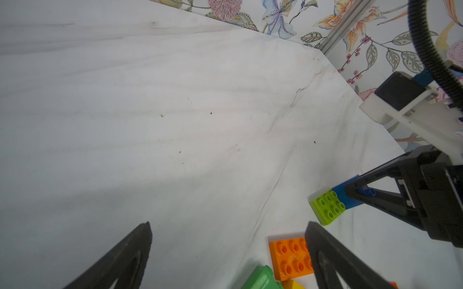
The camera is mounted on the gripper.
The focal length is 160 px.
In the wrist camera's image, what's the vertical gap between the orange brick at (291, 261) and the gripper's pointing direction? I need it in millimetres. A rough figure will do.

down 92 millimeters

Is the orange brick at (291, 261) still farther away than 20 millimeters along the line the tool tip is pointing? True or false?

true

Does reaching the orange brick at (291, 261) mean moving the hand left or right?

right

